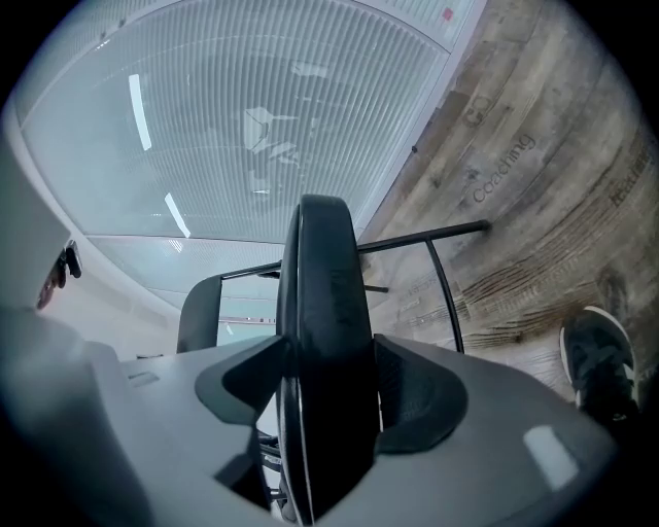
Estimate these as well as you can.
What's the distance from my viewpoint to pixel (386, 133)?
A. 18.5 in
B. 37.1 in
A
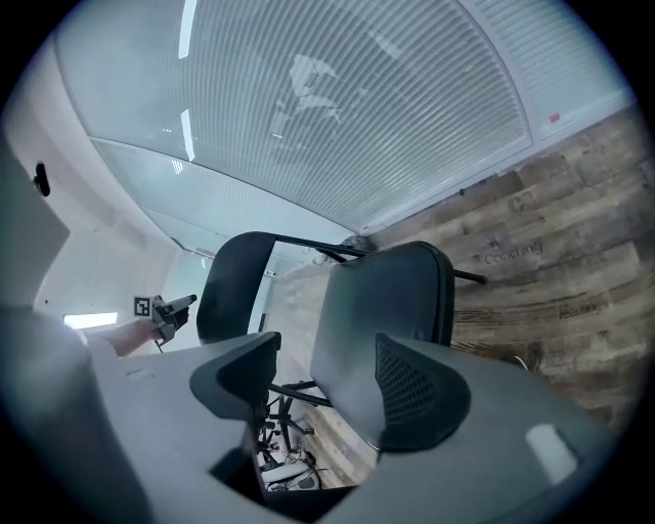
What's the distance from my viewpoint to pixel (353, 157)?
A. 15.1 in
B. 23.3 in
B
